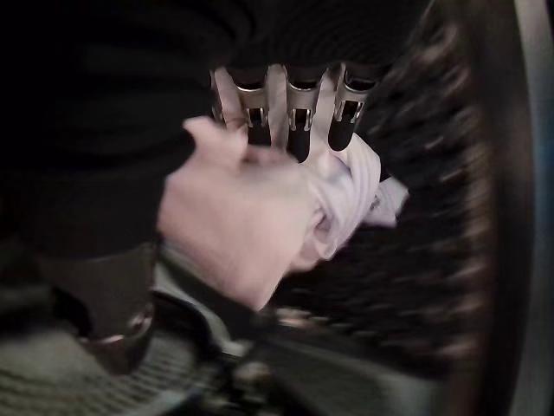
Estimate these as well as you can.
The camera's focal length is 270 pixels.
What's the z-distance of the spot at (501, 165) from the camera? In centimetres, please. 18.2 centimetres.
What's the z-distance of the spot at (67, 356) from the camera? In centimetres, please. 10.0 centimetres.
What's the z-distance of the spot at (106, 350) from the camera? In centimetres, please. 7.5 centimetres.
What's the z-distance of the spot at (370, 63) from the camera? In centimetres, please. 7.4 centimetres.
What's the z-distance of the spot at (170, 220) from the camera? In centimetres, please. 10.0 centimetres.
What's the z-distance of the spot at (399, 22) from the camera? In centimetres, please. 6.1 centimetres.
